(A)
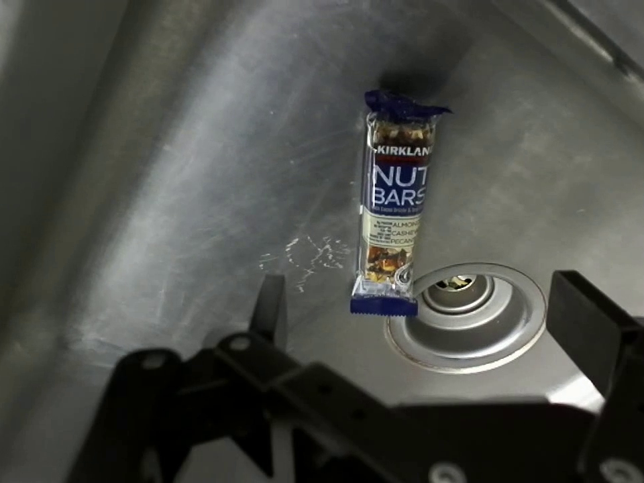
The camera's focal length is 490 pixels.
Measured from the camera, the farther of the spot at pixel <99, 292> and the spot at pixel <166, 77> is the spot at pixel <99, 292>.
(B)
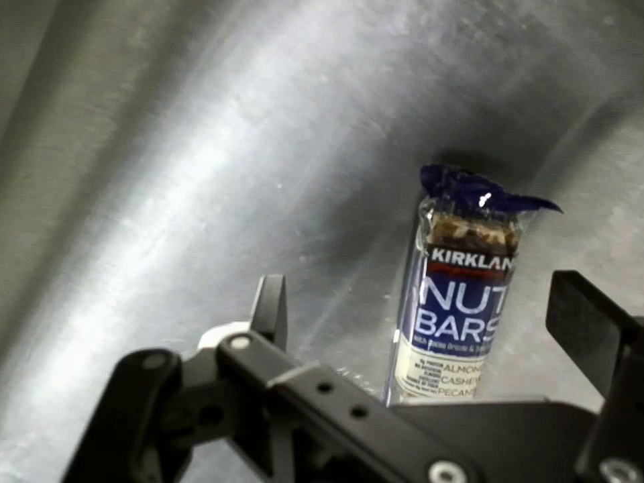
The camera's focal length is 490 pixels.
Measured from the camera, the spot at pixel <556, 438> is 0.085 m away.
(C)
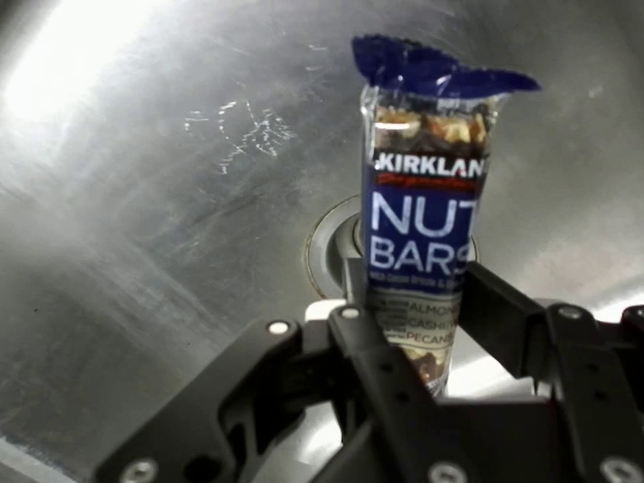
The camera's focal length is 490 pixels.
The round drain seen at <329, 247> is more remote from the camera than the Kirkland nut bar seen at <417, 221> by 0.203 m.
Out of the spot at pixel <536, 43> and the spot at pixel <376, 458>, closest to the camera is the spot at pixel <376, 458>.
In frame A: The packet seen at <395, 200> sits 0.270 m from the camera.
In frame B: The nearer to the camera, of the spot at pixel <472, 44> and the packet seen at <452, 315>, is the spot at pixel <472, 44>.
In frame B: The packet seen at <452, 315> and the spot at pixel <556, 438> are 0.089 m apart.
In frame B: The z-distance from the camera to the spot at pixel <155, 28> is 0.150 m.
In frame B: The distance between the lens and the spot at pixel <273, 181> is 0.177 m.
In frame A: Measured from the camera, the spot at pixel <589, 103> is 0.252 m away.
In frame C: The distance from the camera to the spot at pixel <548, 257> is 0.310 m.
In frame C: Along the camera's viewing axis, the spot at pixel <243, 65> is 0.262 m out.
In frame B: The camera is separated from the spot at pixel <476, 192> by 0.158 m.
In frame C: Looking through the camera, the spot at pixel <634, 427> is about 0.078 m away.
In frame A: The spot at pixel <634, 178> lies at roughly 0.279 m from the camera.
